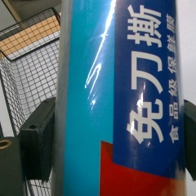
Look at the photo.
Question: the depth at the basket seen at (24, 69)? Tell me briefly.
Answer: Depth: 399 mm.

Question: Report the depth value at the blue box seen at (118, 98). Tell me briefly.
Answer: Approximately 66 mm.

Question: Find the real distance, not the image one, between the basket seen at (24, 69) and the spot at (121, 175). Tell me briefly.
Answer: Roughly 392 mm in a straight line.

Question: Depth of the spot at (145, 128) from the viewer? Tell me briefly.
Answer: About 65 mm.

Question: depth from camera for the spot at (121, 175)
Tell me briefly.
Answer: 61 mm from the camera.

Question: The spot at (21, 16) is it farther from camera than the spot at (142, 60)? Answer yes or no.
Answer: yes

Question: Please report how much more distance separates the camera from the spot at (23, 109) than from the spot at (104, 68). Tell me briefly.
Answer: Close to 280 mm.

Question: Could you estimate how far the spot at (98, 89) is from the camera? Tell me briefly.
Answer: 67 mm, roughly.

